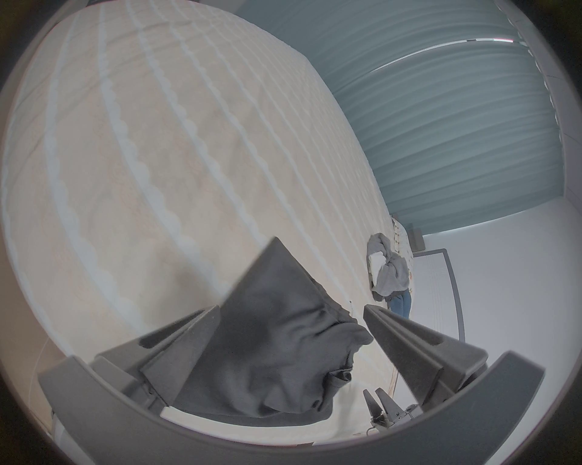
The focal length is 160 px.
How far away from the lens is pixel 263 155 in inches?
9.07

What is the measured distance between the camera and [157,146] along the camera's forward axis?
0.118 meters

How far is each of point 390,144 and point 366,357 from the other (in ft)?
5.095

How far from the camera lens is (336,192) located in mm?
405

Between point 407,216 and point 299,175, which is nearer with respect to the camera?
point 299,175

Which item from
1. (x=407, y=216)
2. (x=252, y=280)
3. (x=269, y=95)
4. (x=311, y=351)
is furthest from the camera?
(x=407, y=216)

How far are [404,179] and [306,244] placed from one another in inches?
61.62

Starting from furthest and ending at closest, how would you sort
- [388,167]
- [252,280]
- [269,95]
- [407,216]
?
[407,216]
[388,167]
[269,95]
[252,280]

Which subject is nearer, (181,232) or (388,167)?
(181,232)

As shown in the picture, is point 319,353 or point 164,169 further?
point 319,353

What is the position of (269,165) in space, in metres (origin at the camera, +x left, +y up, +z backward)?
(0.033, 0.106, -0.235)

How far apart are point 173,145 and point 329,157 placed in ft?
1.354

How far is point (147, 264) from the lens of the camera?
0.100 m

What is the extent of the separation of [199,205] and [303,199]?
186 millimetres

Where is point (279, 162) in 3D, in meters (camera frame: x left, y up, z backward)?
(0.019, 0.120, -0.256)

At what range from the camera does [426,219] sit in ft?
4.533

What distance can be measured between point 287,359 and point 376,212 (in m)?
0.804

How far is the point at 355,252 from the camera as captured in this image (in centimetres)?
42.0

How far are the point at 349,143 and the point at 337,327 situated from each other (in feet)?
2.731

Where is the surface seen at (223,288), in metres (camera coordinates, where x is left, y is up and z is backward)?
(0.068, -0.056, -0.146)

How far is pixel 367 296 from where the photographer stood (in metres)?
0.439

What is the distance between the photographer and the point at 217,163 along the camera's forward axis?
0.557 feet

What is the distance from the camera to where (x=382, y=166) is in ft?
4.247
